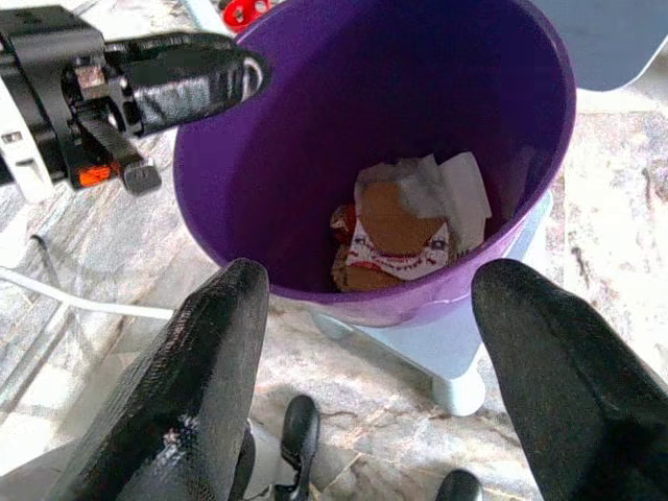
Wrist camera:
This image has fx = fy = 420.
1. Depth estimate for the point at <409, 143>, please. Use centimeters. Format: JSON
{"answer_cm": 51.0}
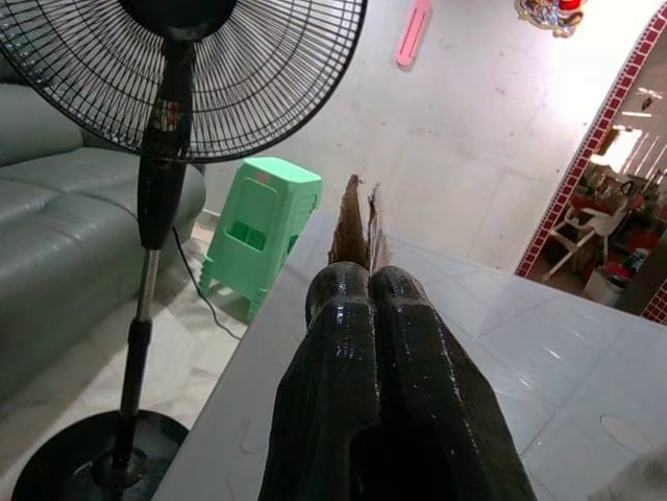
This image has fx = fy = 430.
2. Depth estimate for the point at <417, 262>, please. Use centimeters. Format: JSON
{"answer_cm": 63.9}
